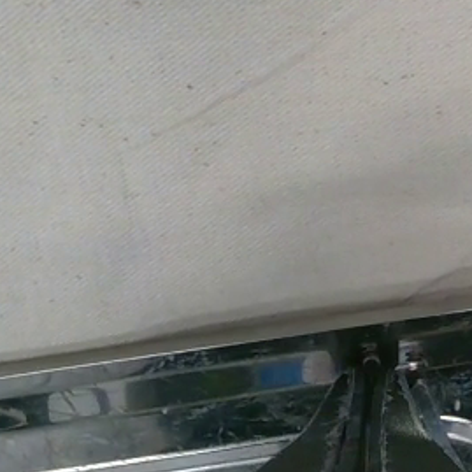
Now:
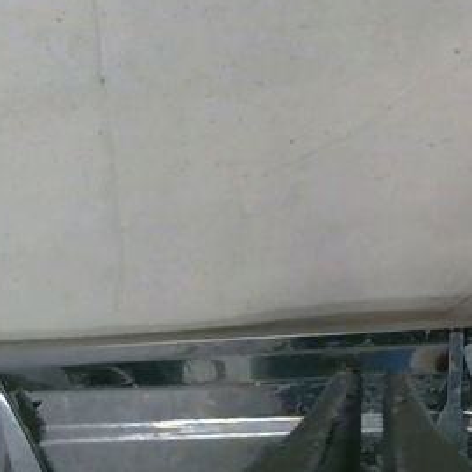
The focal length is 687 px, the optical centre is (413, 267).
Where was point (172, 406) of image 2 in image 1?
[48, 452]
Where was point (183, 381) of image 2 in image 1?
[59, 419]
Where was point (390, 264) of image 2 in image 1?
[334, 244]
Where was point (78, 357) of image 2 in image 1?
out of view
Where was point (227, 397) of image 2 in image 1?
[123, 432]
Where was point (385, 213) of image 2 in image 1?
[325, 178]
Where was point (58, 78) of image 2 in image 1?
out of view
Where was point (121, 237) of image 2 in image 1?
out of view
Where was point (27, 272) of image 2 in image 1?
out of view
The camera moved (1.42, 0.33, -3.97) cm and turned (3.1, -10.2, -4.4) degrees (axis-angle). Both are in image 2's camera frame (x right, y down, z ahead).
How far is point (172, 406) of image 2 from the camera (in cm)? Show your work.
Match in image 1: (48, 452)
Lens distortion: small
Corrected for the turn = (48, 452) rotated by (-3.1, 10.2, 4.4) degrees = (175, 454)
Disparity in y = 454 - 406 = 48 px
Pixels from centre = 454 - 267 = 187 px
Depth = (focal length × move down - pixels from centre × move ahead) / disparity = (687 × 0.33 - 187 × (-3.97)) / 48 = (226.71 - (-742.39)) / 48 = 969.1 / 48 = 20.2 cm
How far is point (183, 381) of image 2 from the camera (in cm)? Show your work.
Match in image 1: (59, 419)
Lens distortion: small
Corrected for the turn = (59, 419) rotated by (-3.1, 10.2, 4.4) degrees = (188, 424)
Disparity in y = 424 - 381 = 43 px
Pixels from centre = 424 - 267 = 157 px
Depth = (focal length × move down - pixels from centre × move ahead) / disparity = (687 × 0.33 - 157 × (-3.97)) / 43 = (226.71 - (-623.29)) / 43 = 850 / 43 = 19.8 cm
